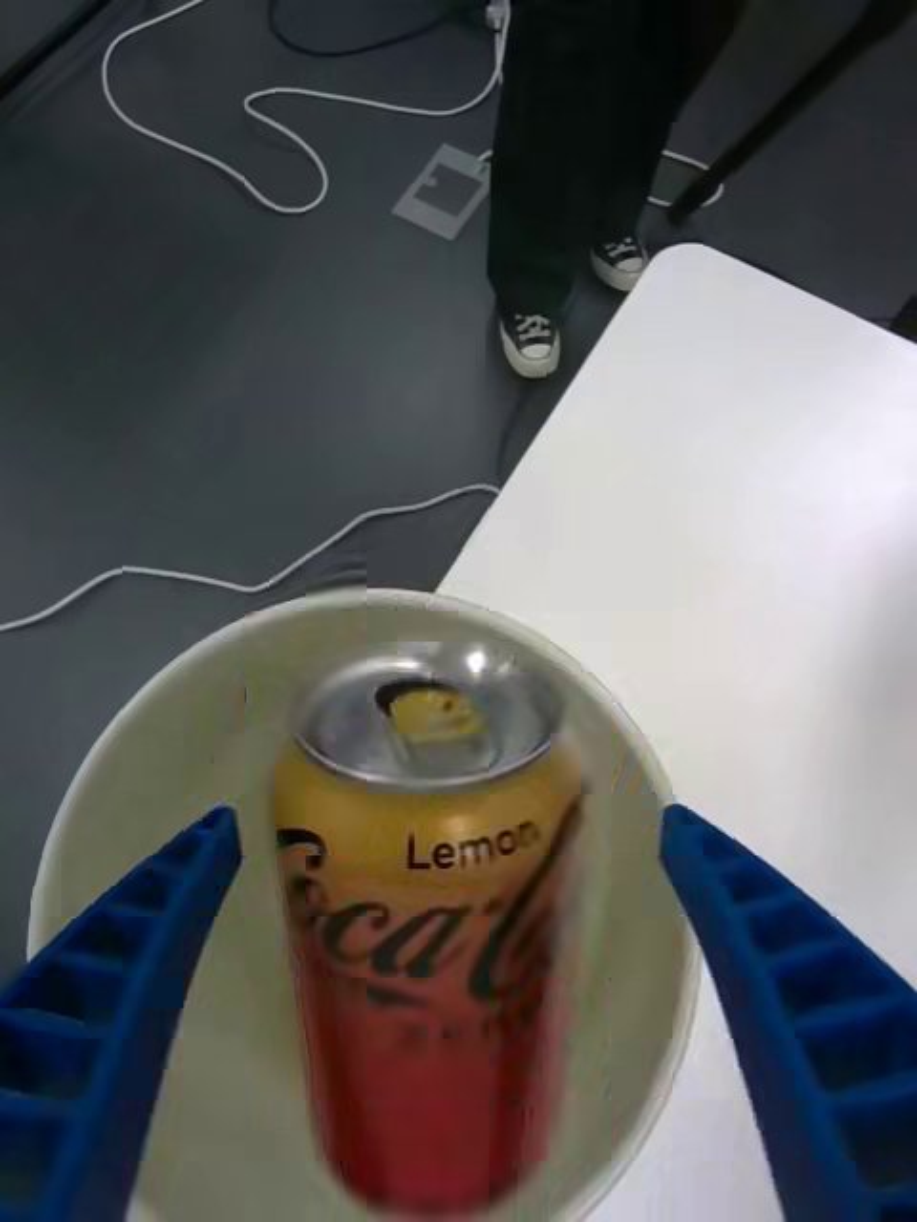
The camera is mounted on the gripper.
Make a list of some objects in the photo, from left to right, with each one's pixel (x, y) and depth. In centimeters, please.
white bowl: [232, 1137]; 24.3 cm
black sneaker: [530, 342]; 147.2 cm
black sneaker: [619, 264]; 153.5 cm

